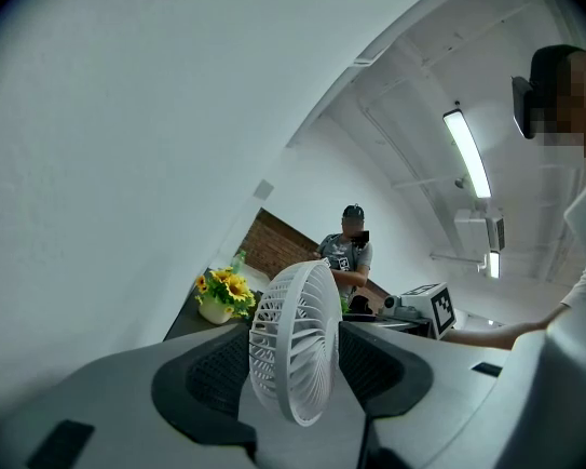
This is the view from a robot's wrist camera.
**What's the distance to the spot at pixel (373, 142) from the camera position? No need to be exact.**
Roughly 94in

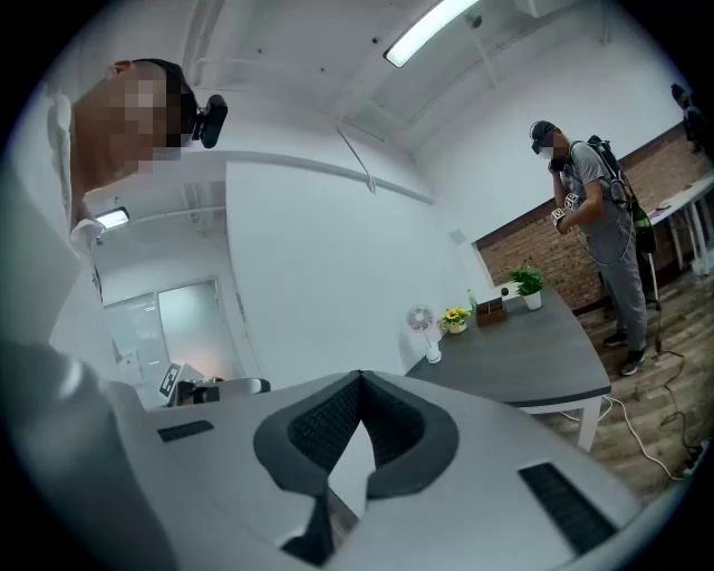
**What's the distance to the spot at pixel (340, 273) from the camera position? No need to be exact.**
Roughly 35in

